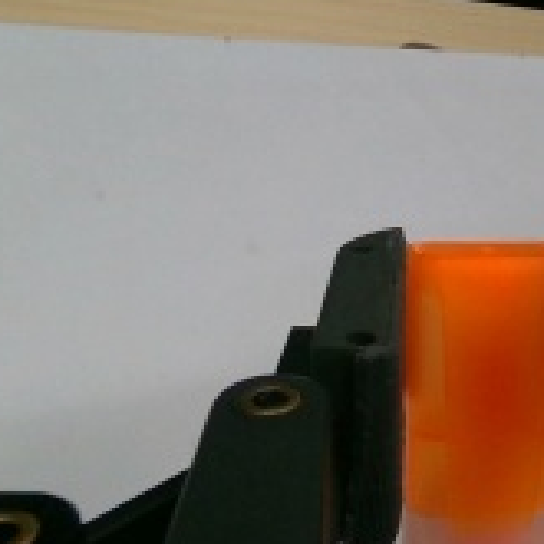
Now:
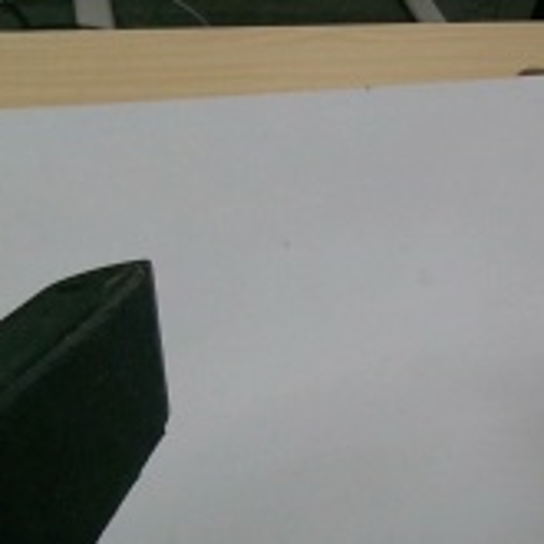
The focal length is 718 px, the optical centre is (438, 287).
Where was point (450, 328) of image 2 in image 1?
[272, 302]
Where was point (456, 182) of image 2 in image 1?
[308, 150]
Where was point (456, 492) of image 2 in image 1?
hidden
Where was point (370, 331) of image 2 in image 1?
[182, 298]
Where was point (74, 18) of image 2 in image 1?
out of view
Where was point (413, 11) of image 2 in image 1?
out of view
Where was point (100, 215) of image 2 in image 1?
out of view
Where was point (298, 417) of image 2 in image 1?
[80, 385]
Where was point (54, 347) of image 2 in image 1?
on the gripper
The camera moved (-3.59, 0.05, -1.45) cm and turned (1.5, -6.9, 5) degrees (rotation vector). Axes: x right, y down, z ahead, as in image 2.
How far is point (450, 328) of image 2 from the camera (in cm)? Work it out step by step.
Same point in image 1: (272, 302)
Lens distortion: small
With the camera's turn undone = (272, 302) rotated by (-1.5, 6.9, -5) degrees = (364, 331)
Shift in x = 364 − 450 = -86 px
Pixels from centre = 364 − 438 = -74 px
Depth = (focal length × move right − pixels from centre × move ahead) / shift = (718 × (-3.59) − (-74) × (-1.45)) / (-86) = (-2577.62 − 107.3) / (-86) = -2684.92 / (-86) = 31.2 cm
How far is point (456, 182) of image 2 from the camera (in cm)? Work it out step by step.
Same point in image 1: (308, 150)
Lens distortion: small
With the camera's turn undone = (308, 150) rotated by (-1.5, 6.9, -5) degrees = (386, 179)
Shift in x = 386 − 456 = -70 px
Pixels from centre = 386 − 438 = -52 px
Depth = (focal length × move right − pixels from centre × move ahead) / shift = (718 × (-3.59) − (-52) × (-1.45)) / (-70) = (-2577.62 − 75.4) / (-70) = -2653.02 / (-70) = 37.9 cm
